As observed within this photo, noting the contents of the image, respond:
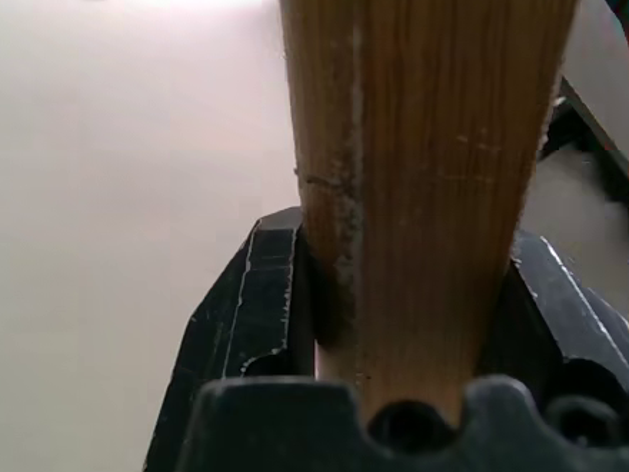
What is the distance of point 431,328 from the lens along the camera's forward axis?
0.278 ft

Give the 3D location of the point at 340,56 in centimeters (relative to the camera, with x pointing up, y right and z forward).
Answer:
(2.2, 0.3, 6.7)

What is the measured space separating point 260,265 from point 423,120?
1.21 inches

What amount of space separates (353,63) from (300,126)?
10mm

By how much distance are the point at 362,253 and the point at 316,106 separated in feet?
0.07

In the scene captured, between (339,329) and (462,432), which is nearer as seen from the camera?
(462,432)

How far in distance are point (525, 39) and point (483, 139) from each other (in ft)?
0.04

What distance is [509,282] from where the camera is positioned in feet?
0.26

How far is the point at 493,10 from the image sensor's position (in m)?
0.06

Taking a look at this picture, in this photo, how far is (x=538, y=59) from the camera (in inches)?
2.51

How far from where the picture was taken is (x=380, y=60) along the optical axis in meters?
0.07

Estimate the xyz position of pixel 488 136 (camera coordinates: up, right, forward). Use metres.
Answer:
(0.012, 0.021, 0.066)

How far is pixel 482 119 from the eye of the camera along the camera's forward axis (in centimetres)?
6.5

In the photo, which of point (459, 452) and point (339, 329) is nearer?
point (459, 452)

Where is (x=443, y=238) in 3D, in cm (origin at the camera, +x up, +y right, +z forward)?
(0.0, 1.7, 7.2)

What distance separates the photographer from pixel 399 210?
7.0cm

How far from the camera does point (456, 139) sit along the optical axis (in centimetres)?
6.6

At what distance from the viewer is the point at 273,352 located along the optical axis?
2.52 inches

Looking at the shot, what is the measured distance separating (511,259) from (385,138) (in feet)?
0.09
